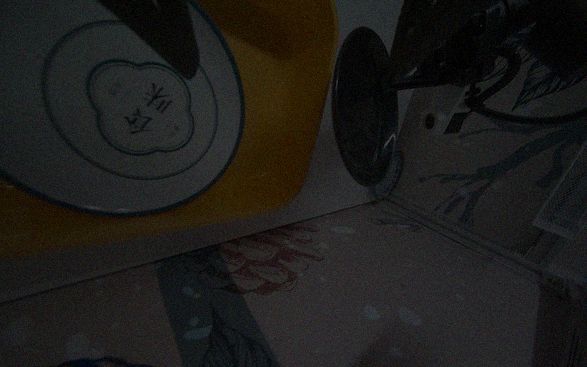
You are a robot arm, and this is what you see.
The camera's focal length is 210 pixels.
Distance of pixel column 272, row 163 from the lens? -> 32.1 centimeters, roughly.
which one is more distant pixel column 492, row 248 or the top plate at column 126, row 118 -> Pixel column 492, row 248.
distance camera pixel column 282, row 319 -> It's about 26.7 centimeters away.
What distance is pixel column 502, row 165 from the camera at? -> About 48.4 centimeters from the camera.
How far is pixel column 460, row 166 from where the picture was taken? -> Maybe 54.3 centimeters.
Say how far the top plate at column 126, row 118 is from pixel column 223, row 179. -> ~12.4 centimeters
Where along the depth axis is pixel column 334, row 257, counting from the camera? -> I'd estimate 39.3 centimeters.
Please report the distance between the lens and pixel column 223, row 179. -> The camera is 28.3 centimeters from pixel column 223, row 179.
